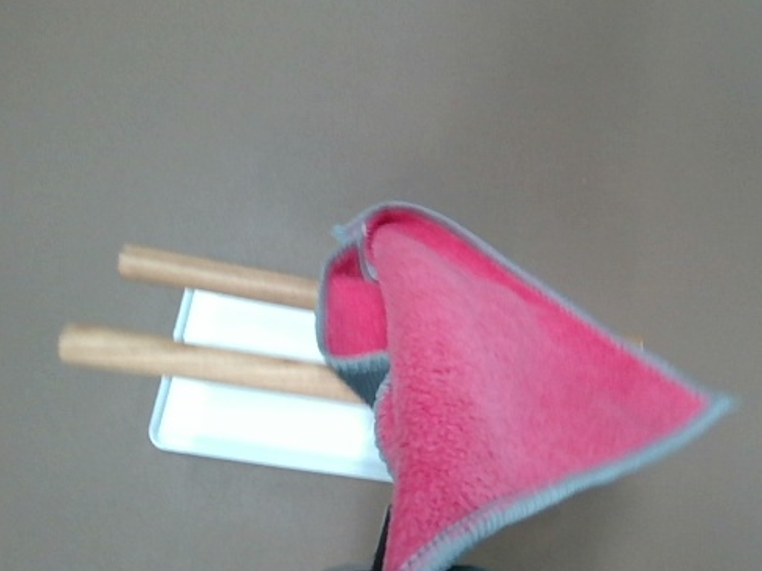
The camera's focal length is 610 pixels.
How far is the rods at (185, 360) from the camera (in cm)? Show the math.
Actual size ≈ 10.5 cm
Opposite edges: (58, 341), (344, 385)
Size in pixels = √((344 - 58)² + (385 - 341)²) = 289 px
Depth = focal length × actual size / size in pixels = 610 × 10.5 / 289 = 22.2 cm
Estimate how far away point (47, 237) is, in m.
0.351
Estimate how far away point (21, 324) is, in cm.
33.7
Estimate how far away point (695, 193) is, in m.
0.432
